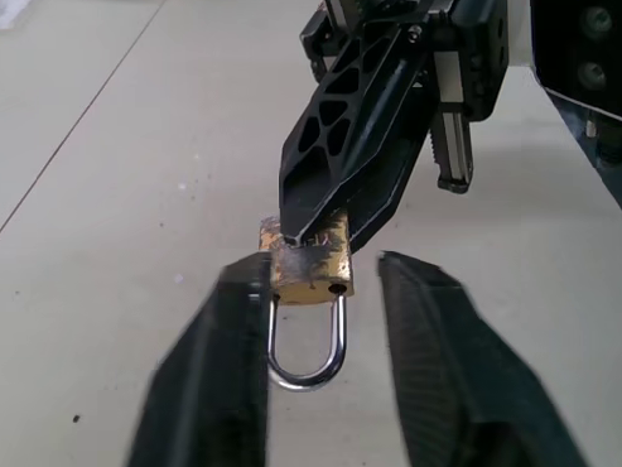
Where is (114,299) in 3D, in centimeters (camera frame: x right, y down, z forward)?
(-10.1, 3.4, 25.0)

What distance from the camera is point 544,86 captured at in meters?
0.147

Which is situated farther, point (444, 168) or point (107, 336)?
point (107, 336)

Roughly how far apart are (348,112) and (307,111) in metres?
0.014

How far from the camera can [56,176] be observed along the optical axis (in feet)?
1.050

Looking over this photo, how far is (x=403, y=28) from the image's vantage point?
142mm

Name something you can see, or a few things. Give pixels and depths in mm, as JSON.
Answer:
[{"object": "brass padlock", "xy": [307, 266], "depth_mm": 119}]

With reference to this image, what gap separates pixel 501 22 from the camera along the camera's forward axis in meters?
0.148

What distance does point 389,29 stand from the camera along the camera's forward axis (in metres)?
0.143

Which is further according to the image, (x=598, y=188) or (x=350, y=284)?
(x=598, y=188)

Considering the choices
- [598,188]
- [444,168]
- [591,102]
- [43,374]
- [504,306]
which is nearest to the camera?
[591,102]

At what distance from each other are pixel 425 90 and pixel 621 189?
253 millimetres

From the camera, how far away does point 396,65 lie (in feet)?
0.468

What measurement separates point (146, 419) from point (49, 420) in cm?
17.8

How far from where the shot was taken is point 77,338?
0.233m

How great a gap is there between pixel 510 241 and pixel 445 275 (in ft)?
0.763

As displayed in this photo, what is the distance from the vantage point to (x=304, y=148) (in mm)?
136

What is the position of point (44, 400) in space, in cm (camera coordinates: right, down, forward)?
(-11.6, 7.3, 20.9)
